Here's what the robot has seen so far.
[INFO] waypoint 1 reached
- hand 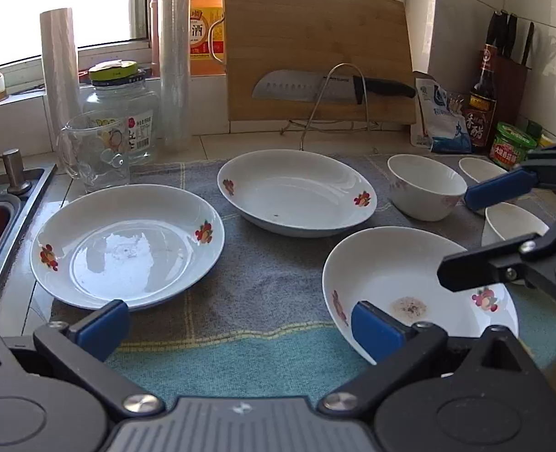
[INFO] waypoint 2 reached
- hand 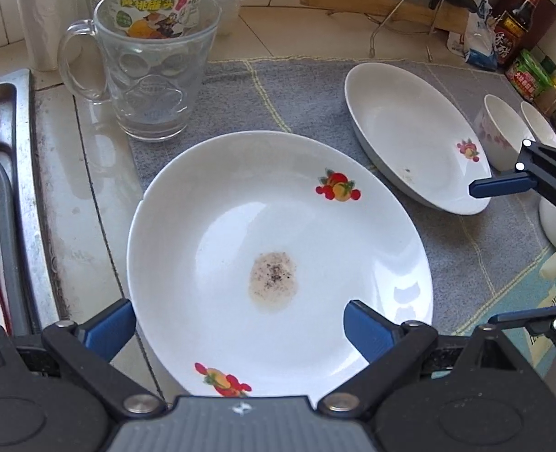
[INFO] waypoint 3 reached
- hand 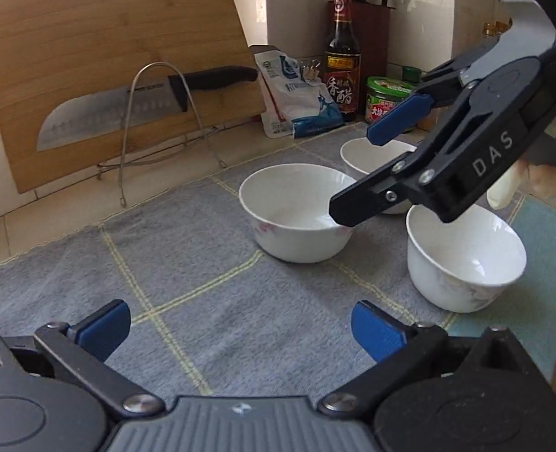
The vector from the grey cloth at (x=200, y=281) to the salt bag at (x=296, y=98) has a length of 14 in.
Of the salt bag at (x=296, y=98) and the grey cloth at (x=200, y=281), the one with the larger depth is the salt bag.
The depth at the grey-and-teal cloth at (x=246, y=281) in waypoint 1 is 11 in.
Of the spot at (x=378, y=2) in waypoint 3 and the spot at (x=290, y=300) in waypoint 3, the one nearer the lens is the spot at (x=290, y=300) in waypoint 3.
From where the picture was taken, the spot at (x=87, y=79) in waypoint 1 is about 18 in away.
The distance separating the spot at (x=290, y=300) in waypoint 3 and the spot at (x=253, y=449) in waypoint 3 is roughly 8 in.
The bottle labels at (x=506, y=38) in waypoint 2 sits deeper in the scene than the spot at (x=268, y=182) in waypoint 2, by 11 in.
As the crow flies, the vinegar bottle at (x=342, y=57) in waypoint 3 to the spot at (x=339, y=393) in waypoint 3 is 23 in.
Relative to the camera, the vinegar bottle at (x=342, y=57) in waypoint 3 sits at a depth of 21 in.
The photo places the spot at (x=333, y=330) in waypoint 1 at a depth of 10 in.
